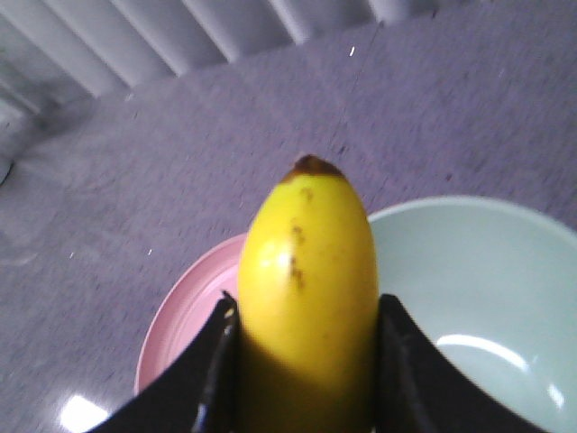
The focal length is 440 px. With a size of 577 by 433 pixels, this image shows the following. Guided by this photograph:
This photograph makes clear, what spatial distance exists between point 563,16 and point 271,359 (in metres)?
0.47

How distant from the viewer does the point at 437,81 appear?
461mm

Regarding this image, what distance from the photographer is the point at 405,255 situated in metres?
0.29

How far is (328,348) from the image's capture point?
0.09m

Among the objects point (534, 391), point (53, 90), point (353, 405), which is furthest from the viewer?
point (53, 90)

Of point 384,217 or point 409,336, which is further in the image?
point 384,217

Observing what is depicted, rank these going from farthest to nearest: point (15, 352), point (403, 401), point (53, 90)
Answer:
1. point (53, 90)
2. point (15, 352)
3. point (403, 401)

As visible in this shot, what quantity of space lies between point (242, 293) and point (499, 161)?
32.6 centimetres

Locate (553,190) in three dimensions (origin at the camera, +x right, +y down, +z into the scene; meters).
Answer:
(0.193, -0.012, 0.330)

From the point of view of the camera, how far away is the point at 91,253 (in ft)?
2.12

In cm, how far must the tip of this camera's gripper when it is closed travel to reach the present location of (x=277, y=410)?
2.5

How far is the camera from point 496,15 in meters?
0.47

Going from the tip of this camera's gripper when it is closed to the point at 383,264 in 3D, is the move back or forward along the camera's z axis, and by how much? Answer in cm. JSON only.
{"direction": "forward", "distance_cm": 17.6}

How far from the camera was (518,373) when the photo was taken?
0.27 m

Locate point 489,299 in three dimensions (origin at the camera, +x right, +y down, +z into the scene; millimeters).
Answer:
(125, 59, 281)

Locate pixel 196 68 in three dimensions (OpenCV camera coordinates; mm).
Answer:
(-179, -260, 828)

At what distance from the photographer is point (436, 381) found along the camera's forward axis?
0.246 ft

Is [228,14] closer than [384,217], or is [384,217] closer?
[384,217]

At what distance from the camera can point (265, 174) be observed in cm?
53.2

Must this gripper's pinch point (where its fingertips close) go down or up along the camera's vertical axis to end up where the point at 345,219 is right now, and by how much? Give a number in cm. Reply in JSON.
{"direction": "up", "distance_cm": 2.9}

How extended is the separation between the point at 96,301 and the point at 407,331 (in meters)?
0.56

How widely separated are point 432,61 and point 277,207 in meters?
0.44

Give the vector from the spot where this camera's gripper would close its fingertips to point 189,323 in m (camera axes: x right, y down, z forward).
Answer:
(-0.104, 0.086, 0.332)

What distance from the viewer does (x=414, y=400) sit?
0.230 ft

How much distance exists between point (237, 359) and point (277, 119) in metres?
0.51

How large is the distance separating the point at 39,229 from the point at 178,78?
1.227 feet
